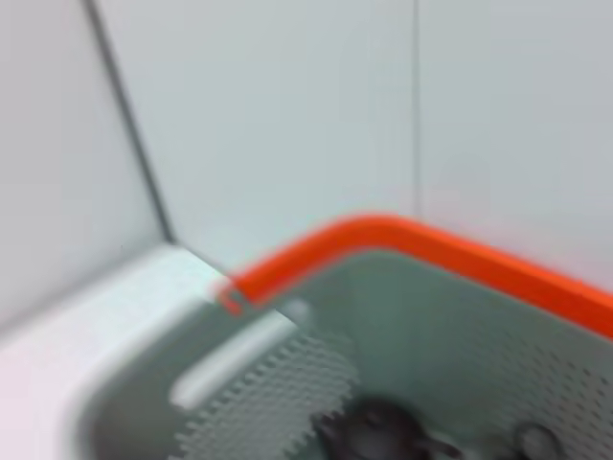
What's the z-distance of the point at [286, 296] from the camera (cm)?
Somewhere near 40.0 cm.

Find out if the point at [532, 111] is farther than 25 cm from the camera
Yes or no?
Yes

Work out how far the point at [575, 196] is from the camera's viewpoint. Answer in cm.
Roughly 33.8 cm.

The point at [55, 376] — depth (cm)?
Close to 60.9 cm.

